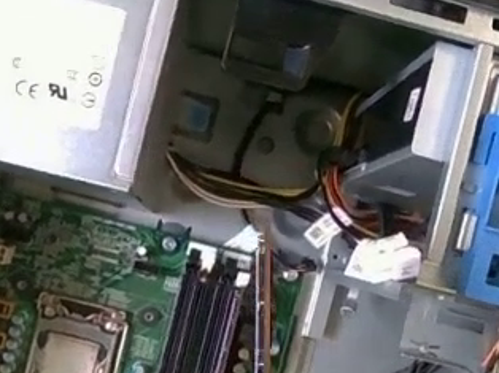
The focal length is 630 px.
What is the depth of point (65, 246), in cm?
35.9
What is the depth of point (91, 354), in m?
0.358
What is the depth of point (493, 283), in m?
0.219
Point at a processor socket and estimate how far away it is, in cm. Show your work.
Position in the image: (73, 362)
Edge pixels: (31, 353), (119, 370)
Size in pixels = √((119 − 31)² + (370 − 353)²) = 90 px
Physical size ≈ 5.0 cm
Distance from the camera = focal length × physical size ÷ size in pixels = 630 × 5.0 ÷ 90 = 35.0 cm
